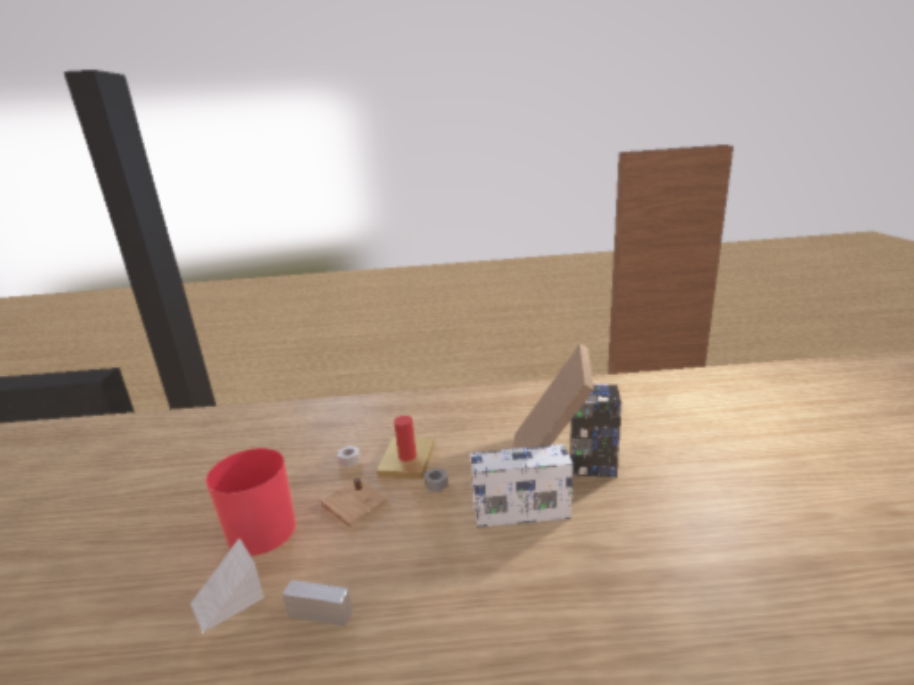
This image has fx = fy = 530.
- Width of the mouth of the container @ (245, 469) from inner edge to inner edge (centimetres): 9.3
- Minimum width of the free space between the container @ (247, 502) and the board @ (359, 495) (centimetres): 3.9
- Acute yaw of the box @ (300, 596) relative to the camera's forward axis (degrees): 75
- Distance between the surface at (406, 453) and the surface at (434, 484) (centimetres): 7.7
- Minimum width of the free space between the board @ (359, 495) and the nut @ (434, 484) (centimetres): 5.7
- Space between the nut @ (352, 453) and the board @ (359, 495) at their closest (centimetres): 4.5
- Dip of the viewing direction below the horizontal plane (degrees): 23
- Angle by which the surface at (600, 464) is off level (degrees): 90
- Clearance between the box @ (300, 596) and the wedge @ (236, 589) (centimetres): 4.2
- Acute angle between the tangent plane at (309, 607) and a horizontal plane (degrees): 89
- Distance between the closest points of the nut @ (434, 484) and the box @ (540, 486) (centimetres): 5.7
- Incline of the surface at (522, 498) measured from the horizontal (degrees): 90
